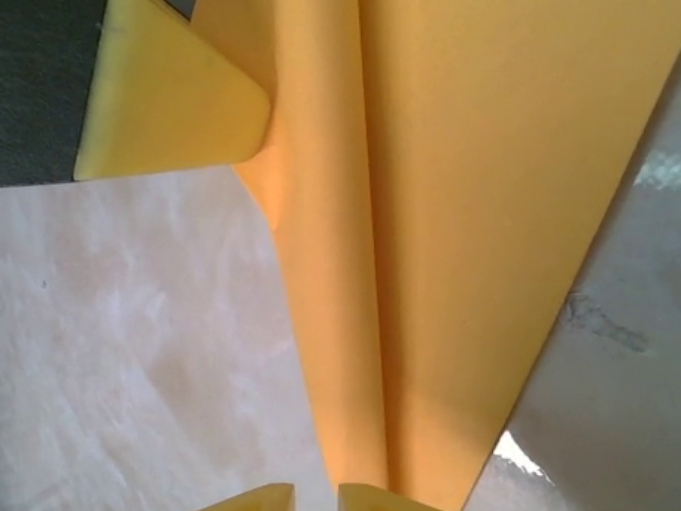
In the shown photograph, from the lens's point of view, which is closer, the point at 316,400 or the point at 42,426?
the point at 316,400

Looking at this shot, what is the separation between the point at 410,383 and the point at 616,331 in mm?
39

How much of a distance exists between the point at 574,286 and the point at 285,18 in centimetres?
6.9

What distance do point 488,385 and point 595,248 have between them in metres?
0.029

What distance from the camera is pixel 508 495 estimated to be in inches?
3.97

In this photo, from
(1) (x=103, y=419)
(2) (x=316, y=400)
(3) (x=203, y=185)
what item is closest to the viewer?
(2) (x=316, y=400)

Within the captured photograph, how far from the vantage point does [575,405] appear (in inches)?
3.59

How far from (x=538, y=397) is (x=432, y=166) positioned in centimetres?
4.2

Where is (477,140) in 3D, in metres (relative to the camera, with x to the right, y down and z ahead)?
(0.022, -0.018, 0.097)

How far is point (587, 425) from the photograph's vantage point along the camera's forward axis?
0.090 m

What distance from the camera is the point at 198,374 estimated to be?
0.168m

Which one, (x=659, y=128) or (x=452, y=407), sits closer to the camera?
(x=659, y=128)

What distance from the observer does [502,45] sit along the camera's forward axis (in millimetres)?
92

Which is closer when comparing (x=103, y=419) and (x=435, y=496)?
(x=435, y=496)

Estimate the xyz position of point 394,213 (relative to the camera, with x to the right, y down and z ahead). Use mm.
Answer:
(10, -8, 109)

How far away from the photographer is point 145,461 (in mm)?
200

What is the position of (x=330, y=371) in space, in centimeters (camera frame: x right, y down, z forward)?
(-0.2, 2.4, 12.0)

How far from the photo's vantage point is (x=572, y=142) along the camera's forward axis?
0.087 meters

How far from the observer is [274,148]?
0.118 metres

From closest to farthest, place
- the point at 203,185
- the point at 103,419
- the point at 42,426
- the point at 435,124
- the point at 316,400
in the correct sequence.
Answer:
the point at 435,124 < the point at 316,400 < the point at 203,185 < the point at 103,419 < the point at 42,426

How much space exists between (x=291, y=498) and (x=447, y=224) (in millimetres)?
51

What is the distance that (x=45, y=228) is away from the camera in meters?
0.237

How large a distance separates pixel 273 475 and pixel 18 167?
9.8 cm
